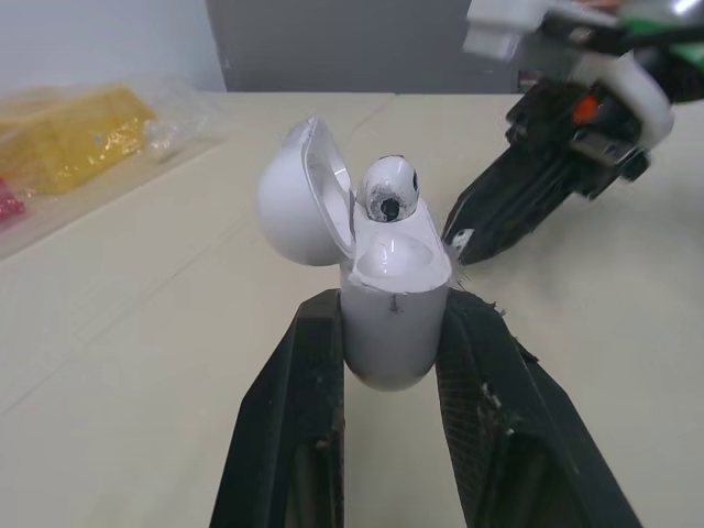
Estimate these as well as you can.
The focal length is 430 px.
How wide is the earbud from the gripper's point of view? I need it in cm. It measures about 1.1 cm.
Let me know the depth of the earbud. I need it in cm. That's 8.3 cm.
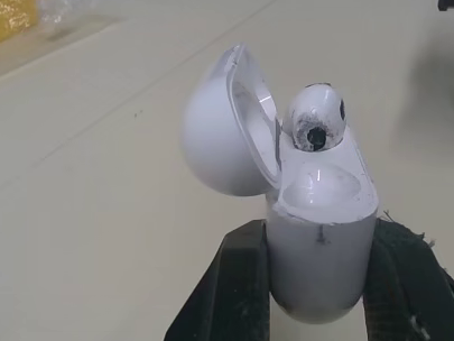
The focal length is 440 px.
Let me know the depth of the earbud at (314, 123). I need it in cm. That's 8.2 cm.
